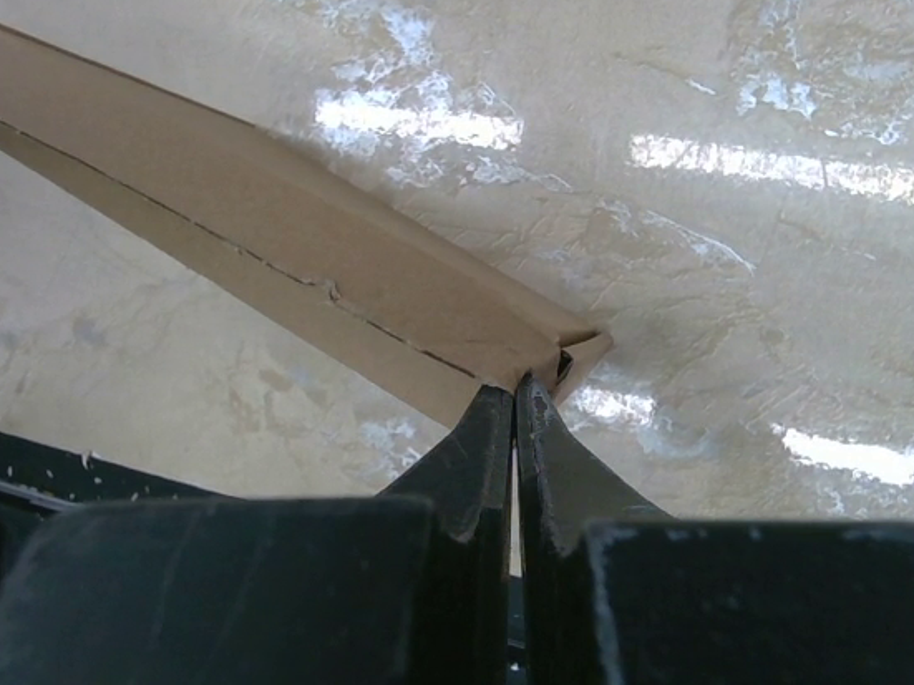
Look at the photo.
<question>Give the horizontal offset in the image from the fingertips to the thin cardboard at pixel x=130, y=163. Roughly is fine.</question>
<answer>11 centimetres to the left</answer>
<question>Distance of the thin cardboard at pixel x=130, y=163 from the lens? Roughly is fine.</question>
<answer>18 centimetres</answer>
